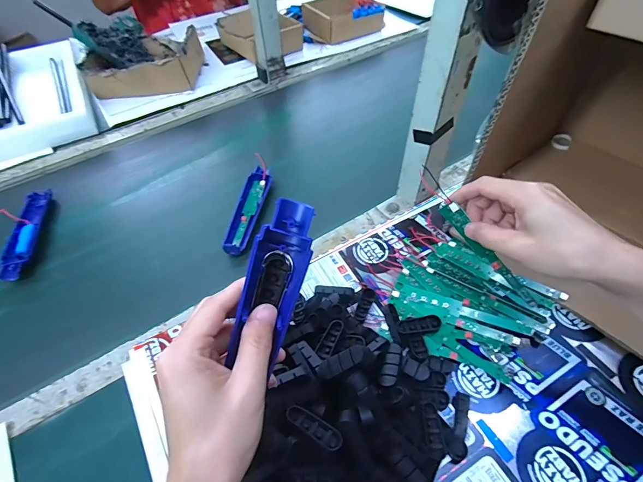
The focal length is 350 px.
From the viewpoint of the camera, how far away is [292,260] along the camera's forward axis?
0.847 feet

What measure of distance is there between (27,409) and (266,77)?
689mm

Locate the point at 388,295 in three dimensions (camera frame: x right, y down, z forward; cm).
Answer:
(8.1, 6.6, 42.7)

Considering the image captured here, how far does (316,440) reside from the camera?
27.2 centimetres

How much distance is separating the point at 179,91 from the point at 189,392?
27.90 inches

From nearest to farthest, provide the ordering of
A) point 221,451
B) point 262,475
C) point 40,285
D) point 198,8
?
point 221,451
point 262,475
point 40,285
point 198,8

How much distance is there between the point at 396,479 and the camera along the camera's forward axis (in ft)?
0.961

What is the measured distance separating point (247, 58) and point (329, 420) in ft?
2.625

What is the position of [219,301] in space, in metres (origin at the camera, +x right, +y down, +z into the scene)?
(-0.069, 0.041, 0.239)

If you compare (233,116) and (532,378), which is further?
(233,116)

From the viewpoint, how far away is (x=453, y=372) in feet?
1.223

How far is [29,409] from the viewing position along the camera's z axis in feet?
1.232

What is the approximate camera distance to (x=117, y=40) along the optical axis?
2.371 ft

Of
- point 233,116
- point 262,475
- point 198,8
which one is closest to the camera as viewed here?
point 262,475

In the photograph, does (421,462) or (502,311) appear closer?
(421,462)

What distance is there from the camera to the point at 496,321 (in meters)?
0.385

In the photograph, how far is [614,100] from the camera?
0.557 meters

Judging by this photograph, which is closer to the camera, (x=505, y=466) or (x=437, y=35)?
(x=505, y=466)

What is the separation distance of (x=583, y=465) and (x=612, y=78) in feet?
1.786

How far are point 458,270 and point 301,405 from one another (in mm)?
256

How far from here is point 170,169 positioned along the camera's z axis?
61.2cm

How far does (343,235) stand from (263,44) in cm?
45.9

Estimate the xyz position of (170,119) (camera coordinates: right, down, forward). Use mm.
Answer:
(-306, -245, 711)
